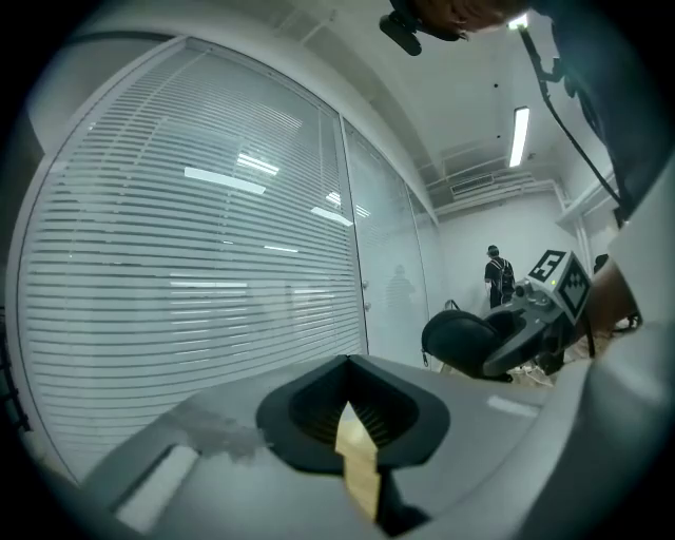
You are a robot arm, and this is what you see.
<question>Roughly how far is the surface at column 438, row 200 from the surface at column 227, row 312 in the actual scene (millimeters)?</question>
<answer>approx 3882 millimetres</answer>
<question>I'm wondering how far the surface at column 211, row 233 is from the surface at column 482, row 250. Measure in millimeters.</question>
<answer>Somewhere around 3776 millimetres.</answer>
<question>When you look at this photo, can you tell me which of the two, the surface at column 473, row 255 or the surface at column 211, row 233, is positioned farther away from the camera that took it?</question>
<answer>The surface at column 473, row 255 is the more distant one.</answer>
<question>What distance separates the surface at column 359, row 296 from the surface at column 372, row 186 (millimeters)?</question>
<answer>It's about 764 millimetres.</answer>
